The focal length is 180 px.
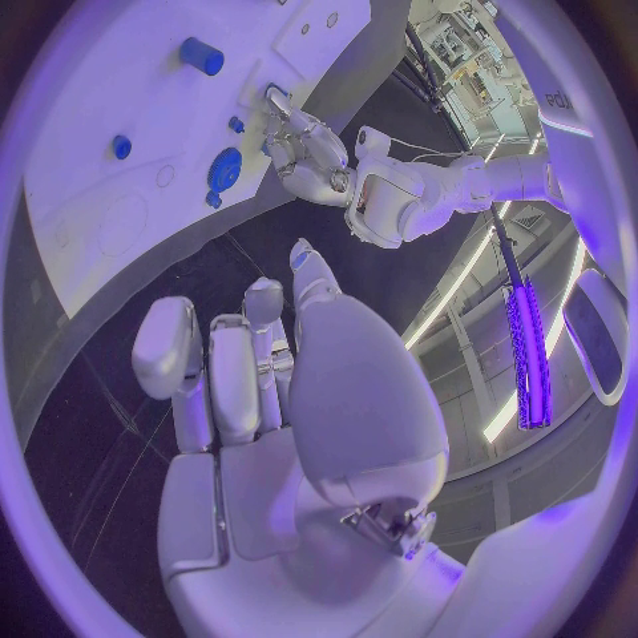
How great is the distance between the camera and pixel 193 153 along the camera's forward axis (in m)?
0.146

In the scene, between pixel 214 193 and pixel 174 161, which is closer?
pixel 174 161

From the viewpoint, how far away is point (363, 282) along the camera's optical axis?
1169mm

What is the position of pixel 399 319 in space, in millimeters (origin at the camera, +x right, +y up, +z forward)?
(648, -5, 1246)

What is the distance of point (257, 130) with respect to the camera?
0.214 meters

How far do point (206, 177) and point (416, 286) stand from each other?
1.341 meters

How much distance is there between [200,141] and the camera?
0.465 feet

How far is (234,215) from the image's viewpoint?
367 mm

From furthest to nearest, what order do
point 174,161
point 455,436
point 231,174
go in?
point 455,436
point 231,174
point 174,161

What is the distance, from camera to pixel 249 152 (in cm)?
24.1

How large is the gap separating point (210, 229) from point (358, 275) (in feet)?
3.256

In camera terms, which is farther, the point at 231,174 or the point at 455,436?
the point at 455,436

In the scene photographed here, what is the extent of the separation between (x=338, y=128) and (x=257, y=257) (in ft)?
2.487

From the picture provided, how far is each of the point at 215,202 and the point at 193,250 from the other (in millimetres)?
113

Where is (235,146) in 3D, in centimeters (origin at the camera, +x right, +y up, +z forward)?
(-11.3, 20.3, 20.4)

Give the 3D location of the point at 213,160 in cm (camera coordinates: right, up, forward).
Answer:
(-13.4, 17.2, 18.4)

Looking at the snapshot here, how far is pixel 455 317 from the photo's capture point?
7.341ft

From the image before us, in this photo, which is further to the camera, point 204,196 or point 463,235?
point 463,235

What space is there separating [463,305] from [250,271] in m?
3.651

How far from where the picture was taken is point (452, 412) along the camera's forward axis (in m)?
2.144

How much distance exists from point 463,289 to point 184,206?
4.037m

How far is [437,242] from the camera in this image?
3.601 ft

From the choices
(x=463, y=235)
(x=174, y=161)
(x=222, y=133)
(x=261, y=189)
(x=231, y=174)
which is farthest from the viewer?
(x=463, y=235)
